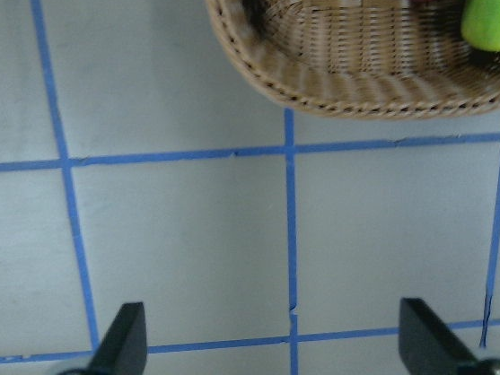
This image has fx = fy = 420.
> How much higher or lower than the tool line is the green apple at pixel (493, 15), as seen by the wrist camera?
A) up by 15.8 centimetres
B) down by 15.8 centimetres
A) up by 15.8 centimetres
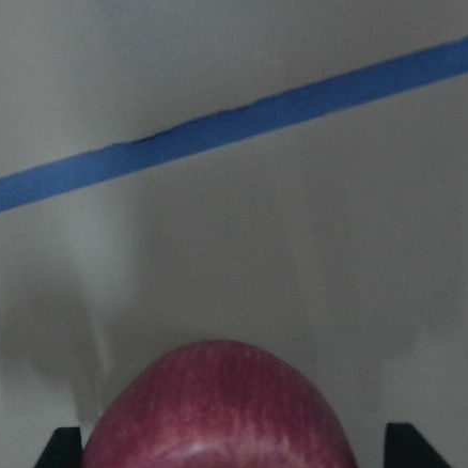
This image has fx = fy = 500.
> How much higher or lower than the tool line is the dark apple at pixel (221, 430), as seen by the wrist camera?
Up by 1.8 centimetres.
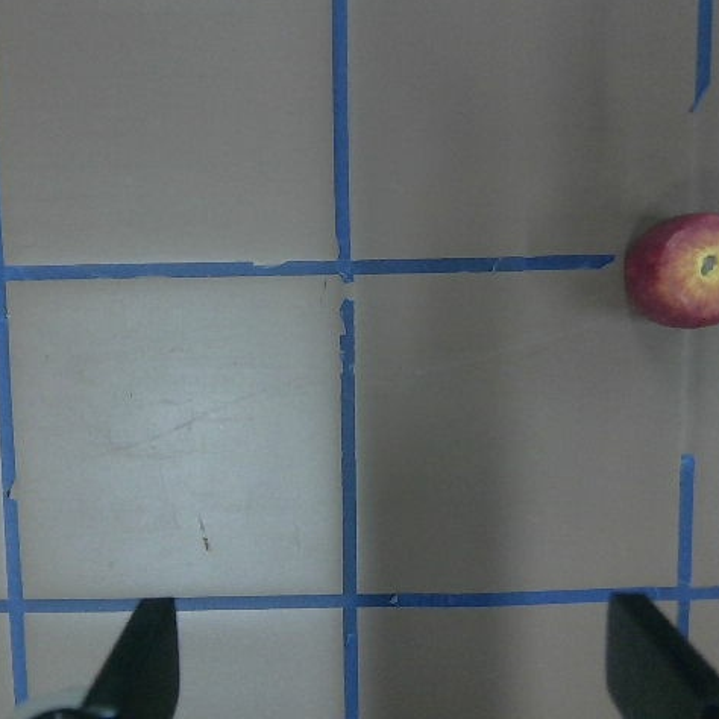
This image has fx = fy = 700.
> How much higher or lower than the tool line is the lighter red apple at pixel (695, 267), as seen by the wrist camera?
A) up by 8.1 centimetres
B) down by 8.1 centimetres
A) up by 8.1 centimetres
